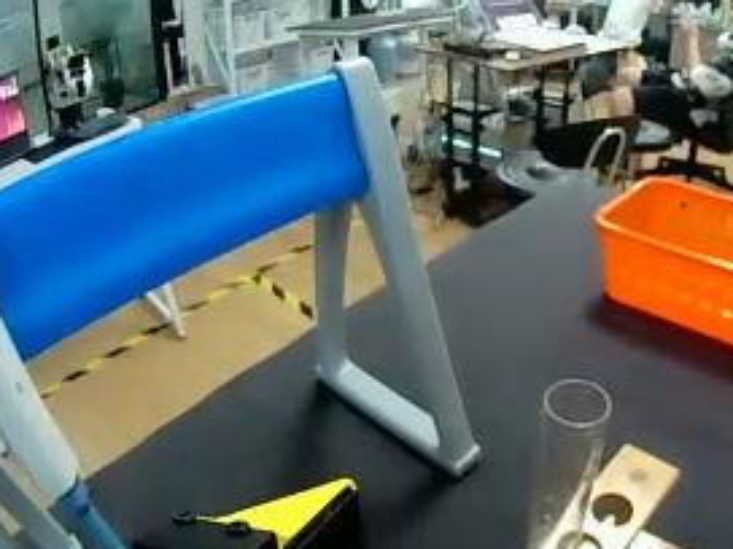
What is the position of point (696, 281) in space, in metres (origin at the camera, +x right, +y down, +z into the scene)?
(0.288, 0.006, 0.444)

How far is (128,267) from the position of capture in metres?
0.248

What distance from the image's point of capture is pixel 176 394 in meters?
1.708

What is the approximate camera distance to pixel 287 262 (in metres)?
2.296

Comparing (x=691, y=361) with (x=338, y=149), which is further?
(x=691, y=361)

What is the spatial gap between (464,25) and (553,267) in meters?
1.775

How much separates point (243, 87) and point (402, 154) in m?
1.899

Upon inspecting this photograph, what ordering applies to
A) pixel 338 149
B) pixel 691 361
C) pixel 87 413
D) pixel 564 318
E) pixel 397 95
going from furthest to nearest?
pixel 397 95
pixel 87 413
pixel 564 318
pixel 691 361
pixel 338 149

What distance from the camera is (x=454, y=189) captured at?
8.919 ft

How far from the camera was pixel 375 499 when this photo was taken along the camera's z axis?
382mm

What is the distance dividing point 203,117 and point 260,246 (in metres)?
2.230

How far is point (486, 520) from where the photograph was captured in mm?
351

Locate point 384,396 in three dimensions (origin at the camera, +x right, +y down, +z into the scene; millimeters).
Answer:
(12, 96, 450)

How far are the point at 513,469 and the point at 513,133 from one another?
269.5cm

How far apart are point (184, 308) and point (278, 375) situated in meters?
1.704

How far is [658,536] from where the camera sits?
0.307 m

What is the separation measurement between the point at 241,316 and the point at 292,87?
70.62 inches

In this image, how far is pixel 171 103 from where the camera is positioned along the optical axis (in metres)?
4.977

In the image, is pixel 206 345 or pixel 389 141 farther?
pixel 206 345

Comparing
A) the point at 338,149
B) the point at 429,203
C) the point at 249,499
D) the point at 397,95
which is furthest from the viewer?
the point at 397,95

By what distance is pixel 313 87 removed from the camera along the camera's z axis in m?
0.294

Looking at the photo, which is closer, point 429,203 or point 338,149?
point 338,149

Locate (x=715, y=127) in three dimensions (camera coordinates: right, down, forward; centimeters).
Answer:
(134.0, -60.4, 190.1)
